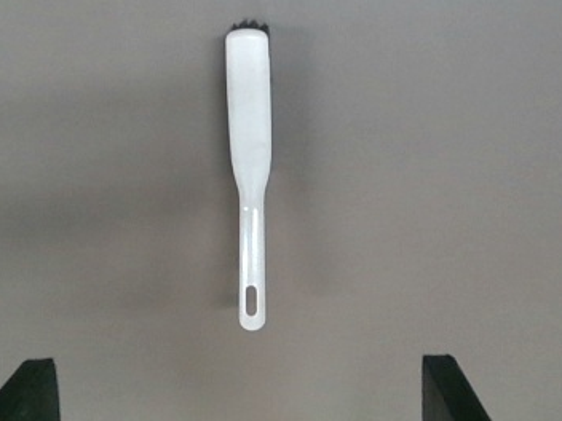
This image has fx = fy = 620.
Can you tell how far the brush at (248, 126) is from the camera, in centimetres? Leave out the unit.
58.1
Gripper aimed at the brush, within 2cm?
No
